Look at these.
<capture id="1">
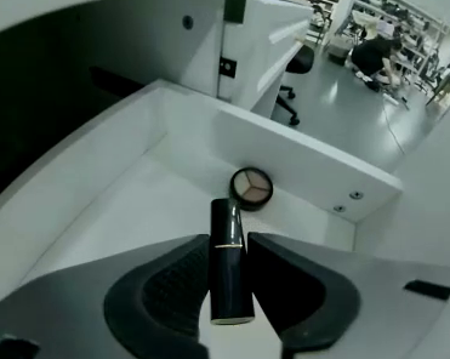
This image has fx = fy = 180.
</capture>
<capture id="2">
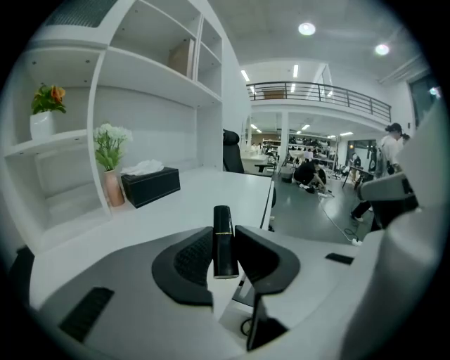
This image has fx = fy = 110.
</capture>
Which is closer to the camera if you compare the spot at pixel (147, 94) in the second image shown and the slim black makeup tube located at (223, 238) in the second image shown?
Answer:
The slim black makeup tube located at (223, 238) in the second image shown.
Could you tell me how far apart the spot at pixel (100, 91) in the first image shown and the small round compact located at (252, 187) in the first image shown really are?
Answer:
About 360 millimetres.
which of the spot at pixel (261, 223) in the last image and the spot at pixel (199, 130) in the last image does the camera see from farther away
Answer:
The spot at pixel (199, 130) in the last image.
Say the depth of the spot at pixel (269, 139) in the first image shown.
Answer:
About 176 millimetres.
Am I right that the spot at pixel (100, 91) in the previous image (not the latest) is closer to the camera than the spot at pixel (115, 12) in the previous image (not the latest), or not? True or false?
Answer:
False.
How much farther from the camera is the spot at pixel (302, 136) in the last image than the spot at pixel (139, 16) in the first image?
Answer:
3539 millimetres.
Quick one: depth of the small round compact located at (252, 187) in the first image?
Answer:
About 201 millimetres.
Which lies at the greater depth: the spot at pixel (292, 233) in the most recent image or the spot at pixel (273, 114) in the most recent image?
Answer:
The spot at pixel (273, 114) in the most recent image.
